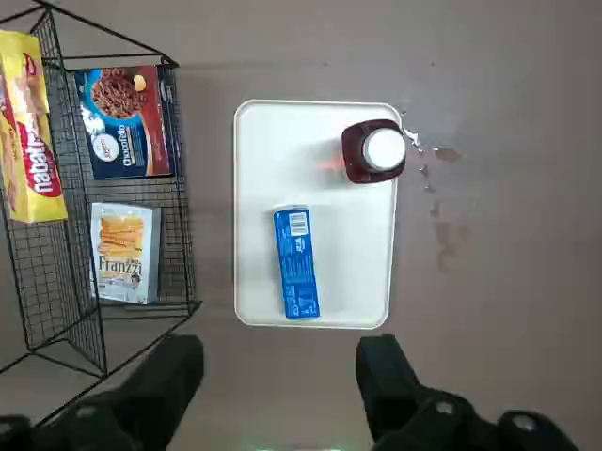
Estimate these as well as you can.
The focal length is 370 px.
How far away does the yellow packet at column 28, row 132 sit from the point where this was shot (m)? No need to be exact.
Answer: Roughly 0.38 m.
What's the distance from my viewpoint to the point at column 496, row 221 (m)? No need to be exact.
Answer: Roughly 0.61 m.
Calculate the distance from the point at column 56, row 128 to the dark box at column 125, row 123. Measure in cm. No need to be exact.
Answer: Roughly 15 cm.
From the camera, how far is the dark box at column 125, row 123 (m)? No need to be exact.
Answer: Roughly 0.53 m.
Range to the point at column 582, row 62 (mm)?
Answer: Roughly 564 mm.
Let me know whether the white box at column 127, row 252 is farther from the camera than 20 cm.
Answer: Yes.
